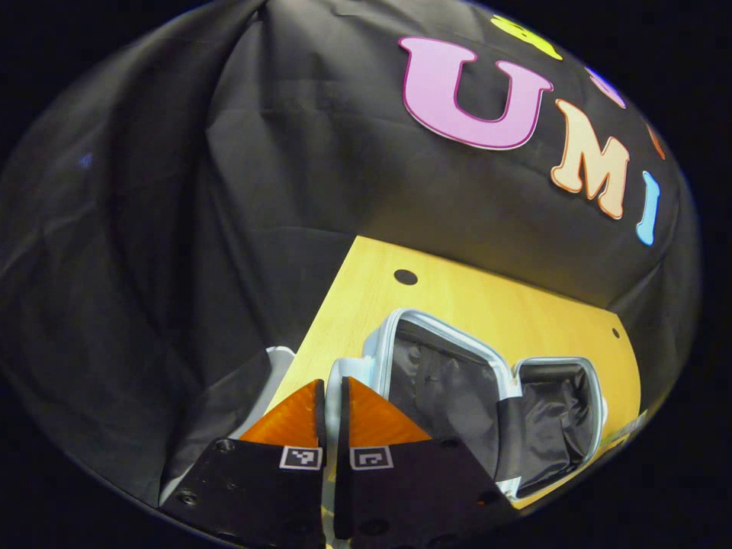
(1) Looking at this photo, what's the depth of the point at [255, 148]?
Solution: 17.3 inches
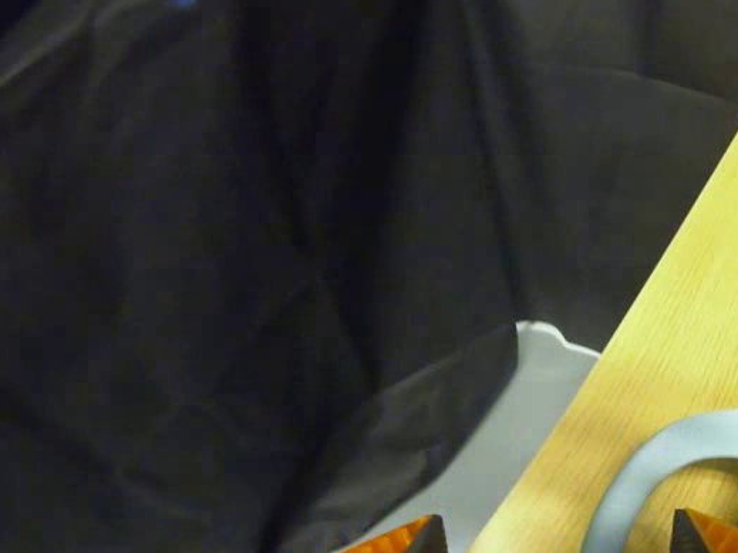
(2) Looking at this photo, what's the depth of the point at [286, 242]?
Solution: 17.2 inches
